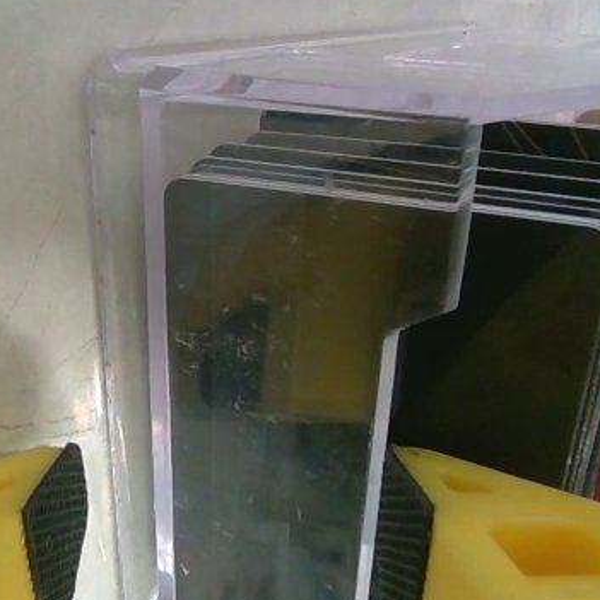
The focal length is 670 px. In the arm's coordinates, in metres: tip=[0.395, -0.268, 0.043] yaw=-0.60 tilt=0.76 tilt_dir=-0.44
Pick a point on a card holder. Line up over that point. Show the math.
Card holder: at (282, 74)
Spot straight below the gripper: (191, 458)
Gap right in the picture: about 0.028 m
Gap up in the picture: about 0.052 m
Picture right, in the arm's axes = (cos(yaw), sin(yaw)) = (cos(-0.60), sin(-0.60)) = (0.825, -0.565)
Picture up, in the arm's axes = (-sin(yaw), cos(yaw)) = (0.565, 0.825)
Move = gap right * picture right + gap up * picture up = 0.028 * (0.825, -0.565) + 0.052 * (0.565, 0.825) = (0.052, 0.027) m
New position = tip + move = (0.395, -0.268) + (0.052, 0.027) = (0.447, -0.241) m
Distance to move = sqrt(0.052^2 + 0.027^2) = 0.059 m
Already lined up (within 0.02 m)? 0.059 >= 0.02, so no
